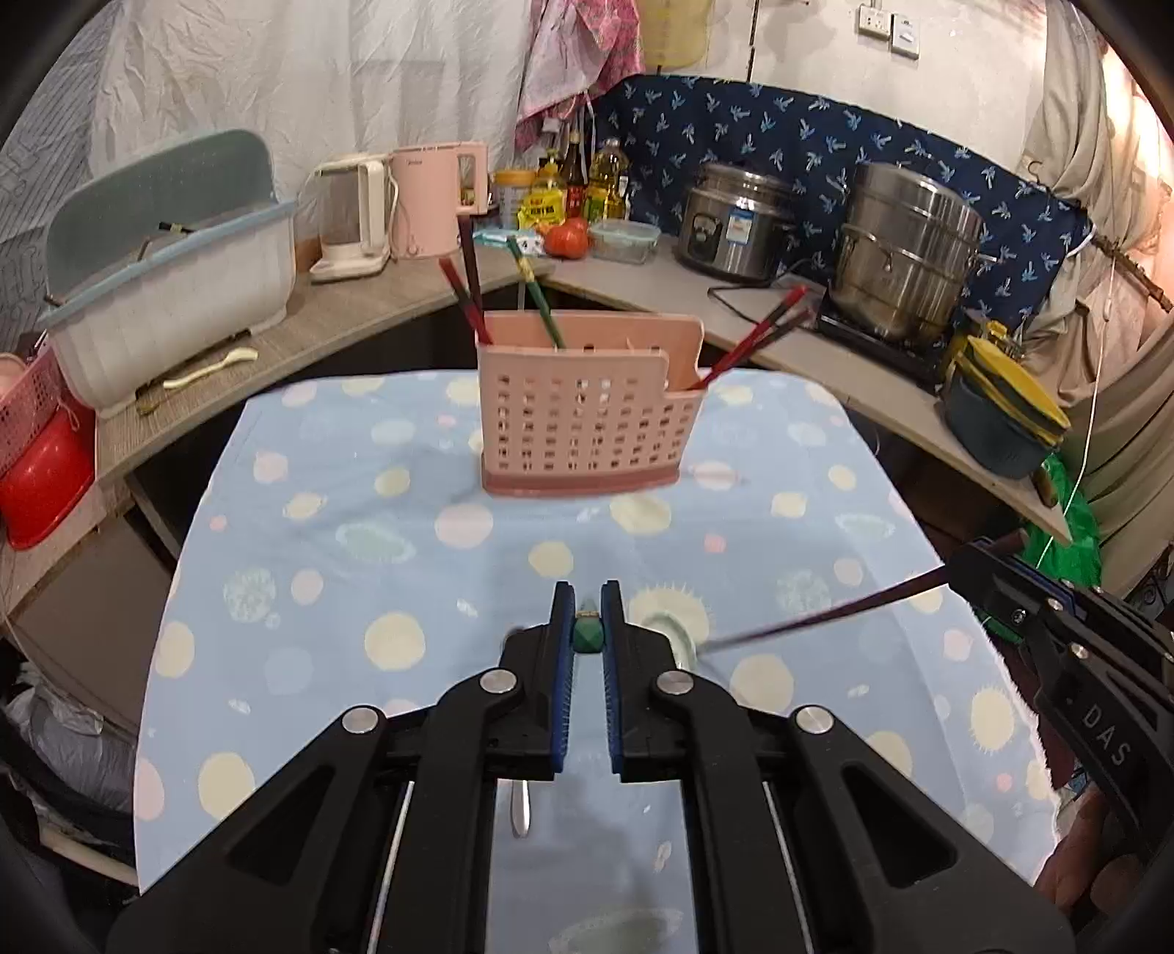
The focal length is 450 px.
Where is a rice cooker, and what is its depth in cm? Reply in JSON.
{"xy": [739, 220], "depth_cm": 79.2}
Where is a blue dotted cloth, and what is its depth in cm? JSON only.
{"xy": [348, 564], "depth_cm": 32.1}
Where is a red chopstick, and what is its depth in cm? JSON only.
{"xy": [743, 349], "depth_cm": 32.9}
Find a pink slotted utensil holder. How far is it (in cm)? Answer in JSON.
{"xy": [596, 415], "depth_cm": 34.9}
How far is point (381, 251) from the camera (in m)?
0.67
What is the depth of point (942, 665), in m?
0.27
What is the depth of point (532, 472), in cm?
38.4
